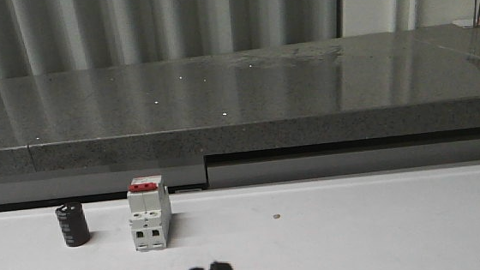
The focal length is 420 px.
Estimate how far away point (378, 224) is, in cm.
47.6
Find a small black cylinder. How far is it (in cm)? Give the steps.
Pixel: (69, 213)
Opposite edges: (66, 203), (80, 244)
Apparent size = √((80 − 66)² + (244 − 203)²) = 43 px
Actual size ≈ 5.2 cm
Depth = focal length × actual size ÷ apparent size = 420 × 5.2 ÷ 43 = 50.8 cm
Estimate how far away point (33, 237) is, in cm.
54.0
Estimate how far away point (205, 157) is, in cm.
58.1
